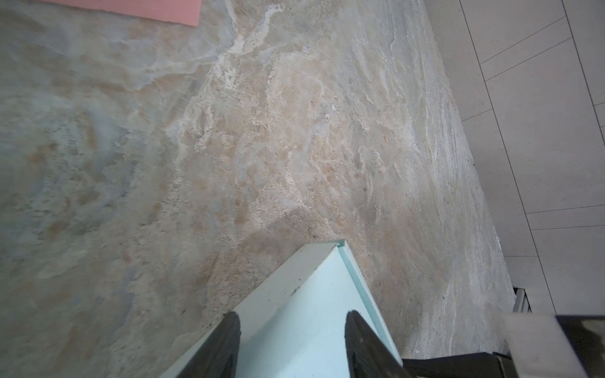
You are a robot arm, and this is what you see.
The surface at (421, 98) lies at a distance from the surface at (490, 53) of about 263 millimeters.
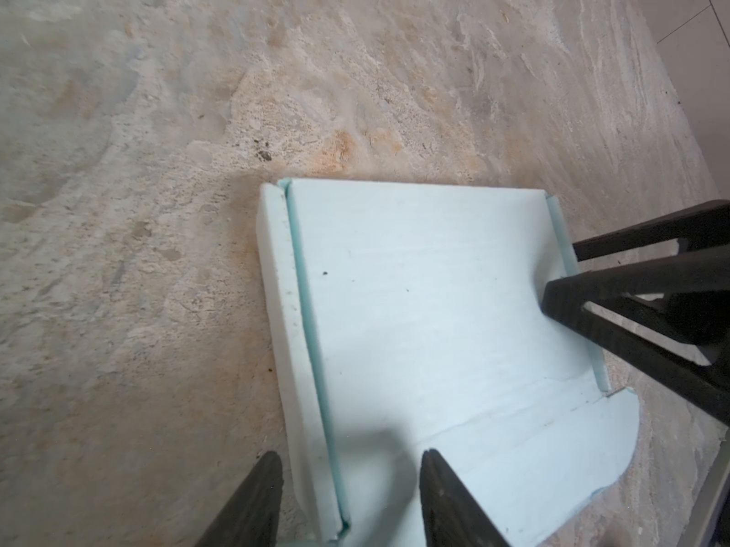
The surface at (672, 218) lies at a distance from the surface at (453, 428) of about 148 millimeters.
